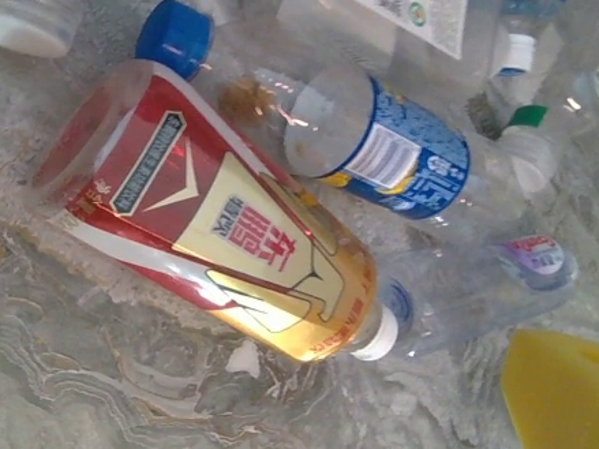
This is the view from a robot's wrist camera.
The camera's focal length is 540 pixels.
the blue-labelled bottle seen at <384, 138> lateral offset from jaws (centimetres; count right as positive): 6.4
gripper advance to level with the red-and-gold labelled bottle seen at <213, 227> (centimetres): 8.6
the blue-labelled bottle seen at <384, 138> forward offset from fingertips along the gripper's pointing direction (centimetres): 15.0
